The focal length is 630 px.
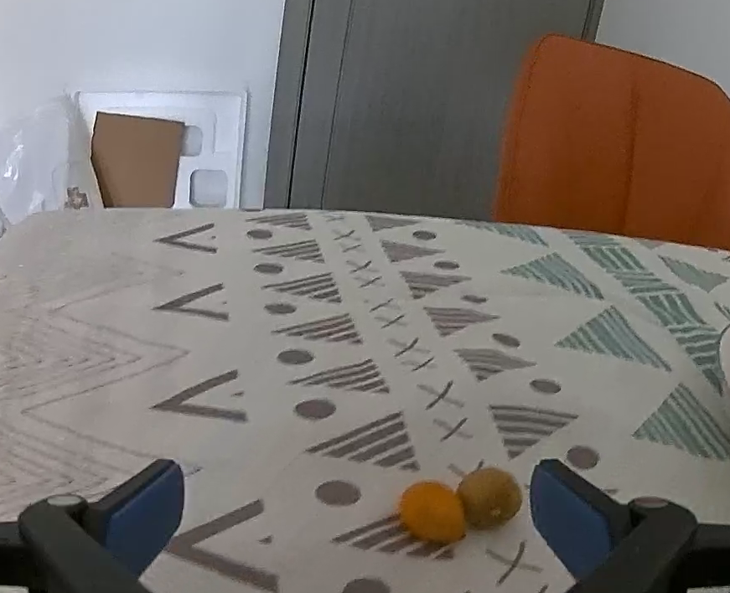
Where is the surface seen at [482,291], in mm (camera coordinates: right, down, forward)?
(78, -3, 409)

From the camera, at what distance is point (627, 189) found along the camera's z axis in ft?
2.635

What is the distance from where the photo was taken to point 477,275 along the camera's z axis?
0.428 m

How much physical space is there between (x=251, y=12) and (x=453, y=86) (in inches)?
22.79

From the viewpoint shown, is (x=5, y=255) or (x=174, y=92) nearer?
(x=5, y=255)

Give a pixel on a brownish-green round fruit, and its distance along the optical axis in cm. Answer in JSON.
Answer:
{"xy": [490, 497], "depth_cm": 23.5}

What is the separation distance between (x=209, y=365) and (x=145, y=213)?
19.1 cm

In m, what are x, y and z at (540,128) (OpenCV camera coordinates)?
(0.204, -0.197, 0.691)

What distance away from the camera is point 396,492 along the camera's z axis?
0.824 ft

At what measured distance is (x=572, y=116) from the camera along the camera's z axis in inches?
28.45

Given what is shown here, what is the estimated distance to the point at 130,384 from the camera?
0.921ft

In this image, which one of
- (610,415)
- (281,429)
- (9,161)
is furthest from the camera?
(9,161)

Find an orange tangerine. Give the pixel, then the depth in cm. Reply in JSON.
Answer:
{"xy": [432, 512], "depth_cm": 22.7}

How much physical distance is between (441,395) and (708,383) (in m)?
0.192

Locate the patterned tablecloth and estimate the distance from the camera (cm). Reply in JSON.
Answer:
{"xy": [283, 348], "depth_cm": 32.4}

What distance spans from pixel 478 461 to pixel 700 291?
31.2cm

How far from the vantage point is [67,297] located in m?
0.335

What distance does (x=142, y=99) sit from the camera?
147.7 cm

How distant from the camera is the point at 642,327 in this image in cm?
40.2

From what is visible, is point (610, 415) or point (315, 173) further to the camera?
point (315, 173)
